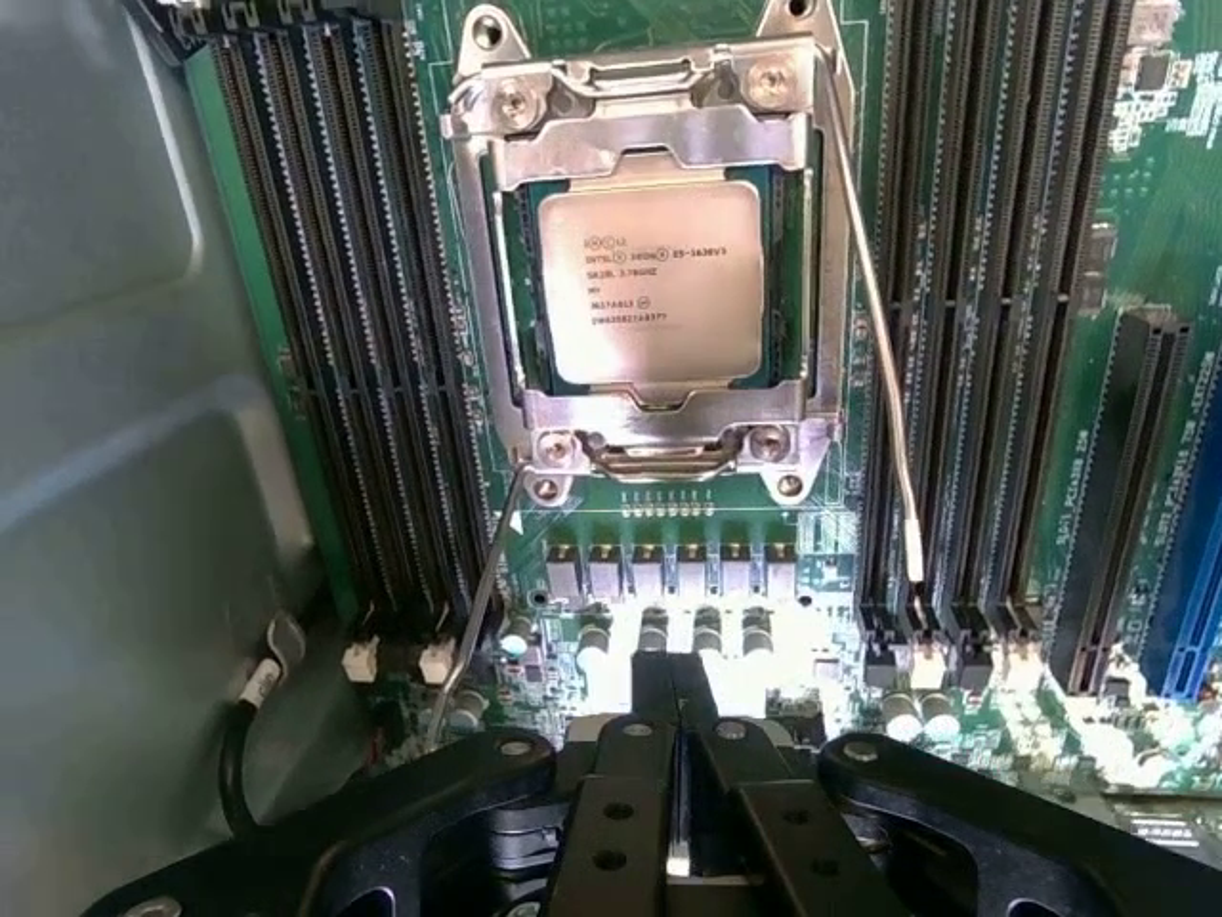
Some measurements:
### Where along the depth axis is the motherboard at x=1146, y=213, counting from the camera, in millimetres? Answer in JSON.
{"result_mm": 138}

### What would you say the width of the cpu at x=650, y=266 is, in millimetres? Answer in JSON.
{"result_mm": 43}

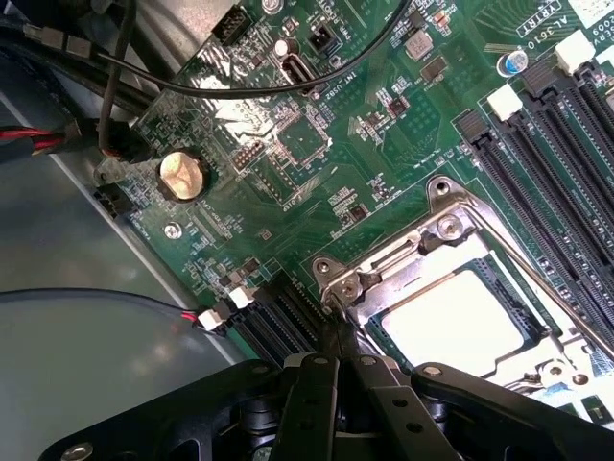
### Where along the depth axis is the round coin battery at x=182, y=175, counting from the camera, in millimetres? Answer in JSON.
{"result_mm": 156}

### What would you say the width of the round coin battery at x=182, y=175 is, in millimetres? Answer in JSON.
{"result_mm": 21}

